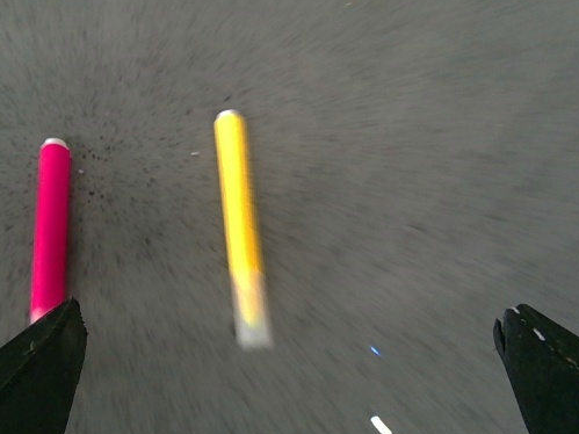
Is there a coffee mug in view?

No, there isn't.

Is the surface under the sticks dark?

Yes, it's dark grey.

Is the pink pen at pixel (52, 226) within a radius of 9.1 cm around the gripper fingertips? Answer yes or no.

No.

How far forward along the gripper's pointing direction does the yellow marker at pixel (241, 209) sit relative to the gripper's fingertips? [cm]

I'd say 16.2 cm.

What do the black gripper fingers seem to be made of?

They seem to be made of black plastic or rubber.

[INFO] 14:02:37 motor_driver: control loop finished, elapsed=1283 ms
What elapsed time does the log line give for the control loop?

The log line gives an elapsed time of 1283 ms.

